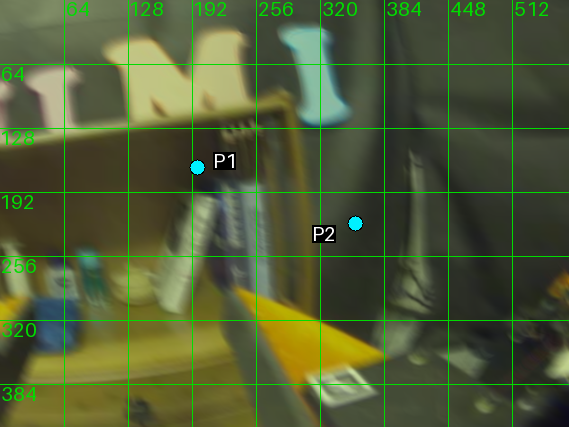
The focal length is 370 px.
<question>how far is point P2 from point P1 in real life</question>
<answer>21 inches or so.</answer>
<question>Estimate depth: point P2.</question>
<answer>The depth is 44 inches.</answer>
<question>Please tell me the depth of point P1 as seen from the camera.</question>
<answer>Approximately 32 inches.</answer>
